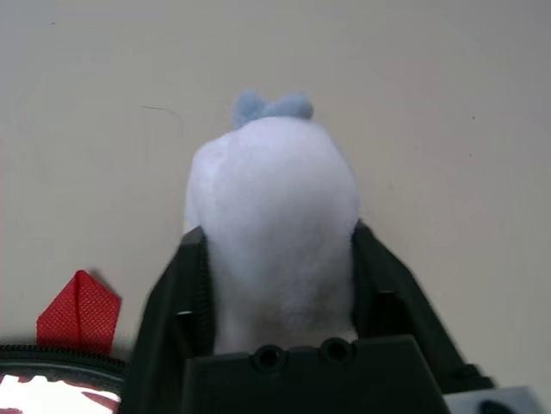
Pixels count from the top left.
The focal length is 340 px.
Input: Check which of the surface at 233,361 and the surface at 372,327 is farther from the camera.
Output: the surface at 372,327
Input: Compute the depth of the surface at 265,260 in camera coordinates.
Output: 114 mm
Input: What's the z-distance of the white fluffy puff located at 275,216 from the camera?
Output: 112 mm
